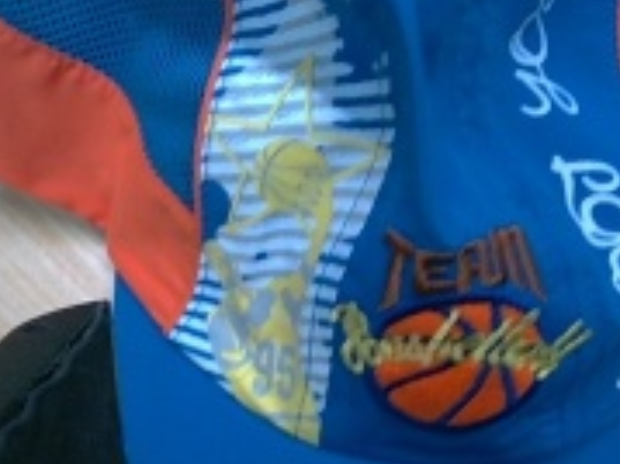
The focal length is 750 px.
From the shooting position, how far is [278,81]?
0.467ft

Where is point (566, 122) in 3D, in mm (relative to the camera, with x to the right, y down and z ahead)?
(49, -21, 143)

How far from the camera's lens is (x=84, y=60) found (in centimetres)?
17.2

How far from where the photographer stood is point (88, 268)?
0.654 ft

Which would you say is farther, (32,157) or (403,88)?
(32,157)

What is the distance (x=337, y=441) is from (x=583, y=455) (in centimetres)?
5.2

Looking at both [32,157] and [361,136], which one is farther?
[32,157]

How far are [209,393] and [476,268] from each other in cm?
6.5

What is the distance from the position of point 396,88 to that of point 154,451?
0.090m

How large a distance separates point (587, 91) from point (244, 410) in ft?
0.311

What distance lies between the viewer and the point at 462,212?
0.446 feet

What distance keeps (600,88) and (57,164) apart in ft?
0.410

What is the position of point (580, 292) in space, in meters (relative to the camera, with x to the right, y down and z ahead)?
(0.051, 0.012, 0.140)

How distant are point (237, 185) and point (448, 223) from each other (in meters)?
0.043

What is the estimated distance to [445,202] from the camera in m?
0.135

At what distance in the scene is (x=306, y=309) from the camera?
14.9 cm

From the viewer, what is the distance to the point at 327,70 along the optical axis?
137mm

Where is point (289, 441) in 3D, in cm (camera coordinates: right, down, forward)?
(-0.4, 4.5, 15.7)

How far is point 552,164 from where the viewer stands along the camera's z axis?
0.465 feet

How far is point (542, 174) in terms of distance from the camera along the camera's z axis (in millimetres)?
141
